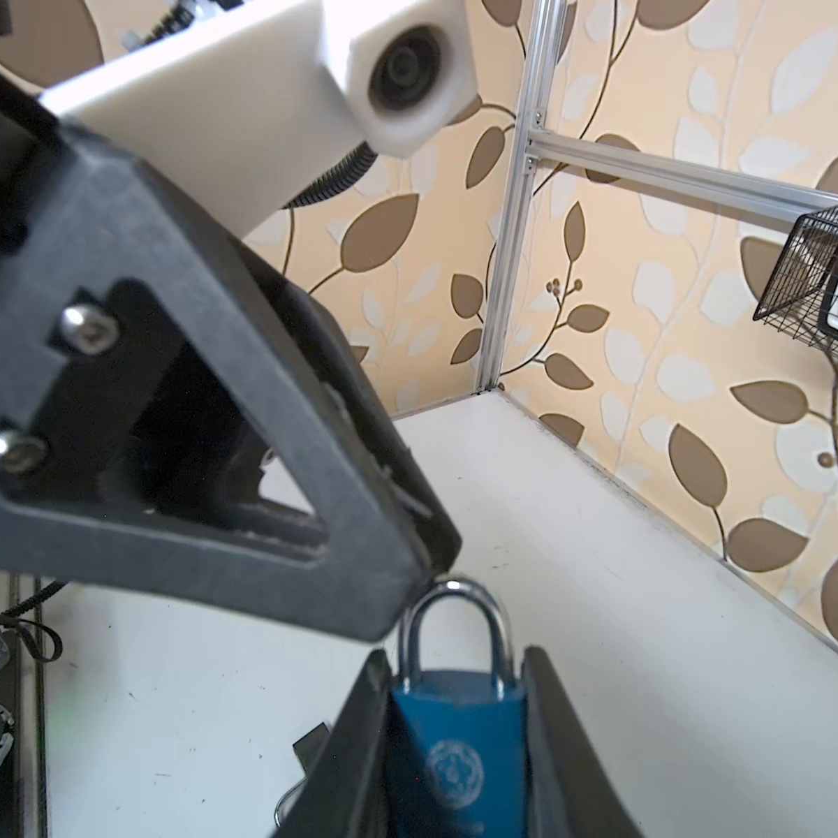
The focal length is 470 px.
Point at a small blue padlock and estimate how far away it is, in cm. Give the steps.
Location: (458, 714)
Opposite edges: (393, 707), (525, 707)
Size in pixels = 525 - 393 = 132 px
Real size ≈ 2.0 cm
Distance from the camera = focal length × real size / size in pixels = 470 × 2.0 / 132 = 7.1 cm
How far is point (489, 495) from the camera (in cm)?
68.4
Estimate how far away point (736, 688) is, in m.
0.49
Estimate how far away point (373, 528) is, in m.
0.07
